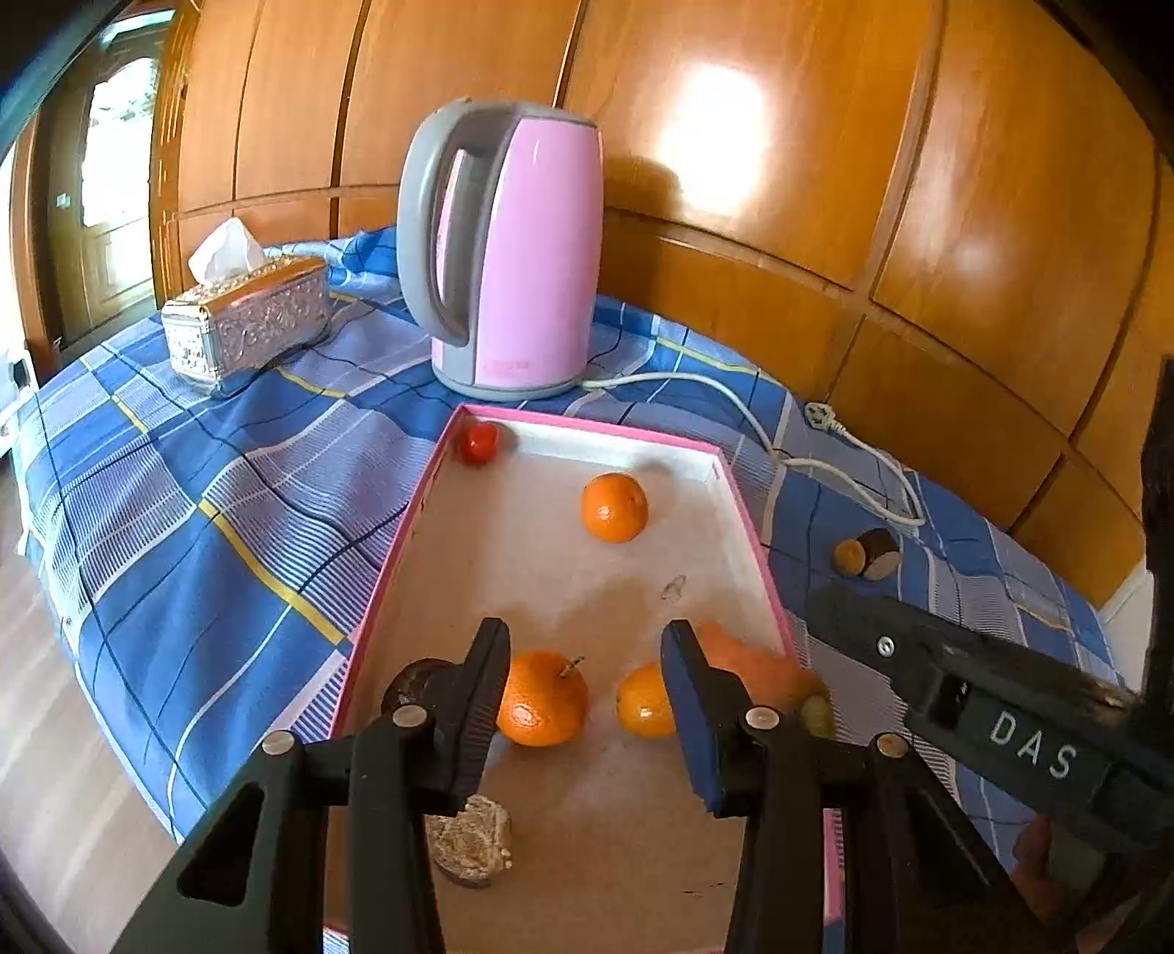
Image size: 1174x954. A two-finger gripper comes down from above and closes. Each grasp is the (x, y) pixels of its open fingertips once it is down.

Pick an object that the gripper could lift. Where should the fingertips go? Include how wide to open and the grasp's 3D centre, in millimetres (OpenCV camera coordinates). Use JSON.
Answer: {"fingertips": [[855, 530], [878, 577]], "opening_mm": 49, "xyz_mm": [215, 32, 293]}

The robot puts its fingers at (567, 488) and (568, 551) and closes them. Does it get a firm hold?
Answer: No

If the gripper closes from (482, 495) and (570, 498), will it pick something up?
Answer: No

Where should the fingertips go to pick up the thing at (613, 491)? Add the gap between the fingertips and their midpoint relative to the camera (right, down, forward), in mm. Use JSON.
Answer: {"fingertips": [[566, 520], [652, 522]], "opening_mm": 52, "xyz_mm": [16, 6, 260]}

